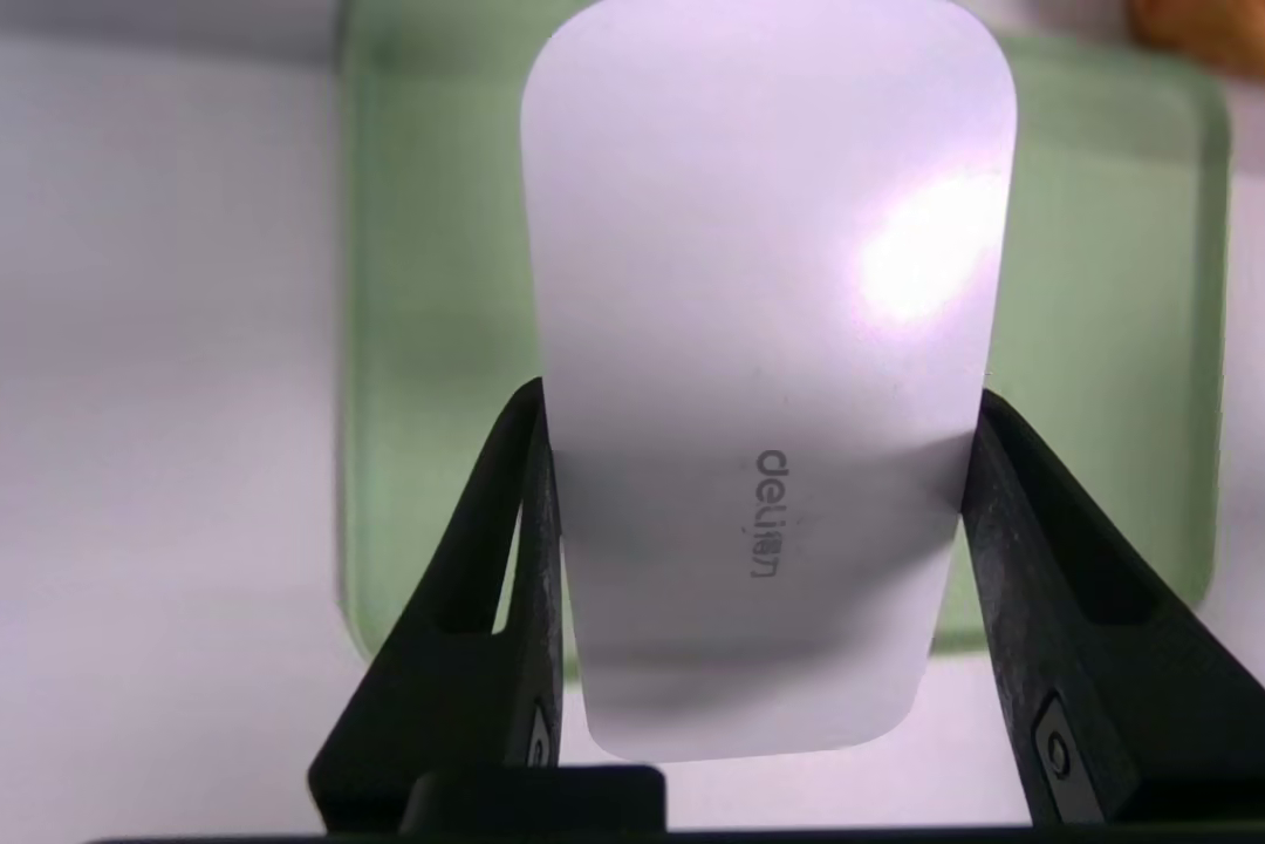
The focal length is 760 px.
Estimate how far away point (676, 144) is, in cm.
10.3
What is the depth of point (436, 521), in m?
0.284
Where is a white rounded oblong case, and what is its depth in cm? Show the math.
Position in the image: (759, 352)
Edge pixels: (544, 381), (984, 381)
Span in pixels = 984 - 544 = 440 px
Actual span: about 6.9 cm
Depth = focal length * actual span / span in pixels = 760 * 6.9 / 440 = 11.9 cm
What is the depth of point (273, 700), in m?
0.274
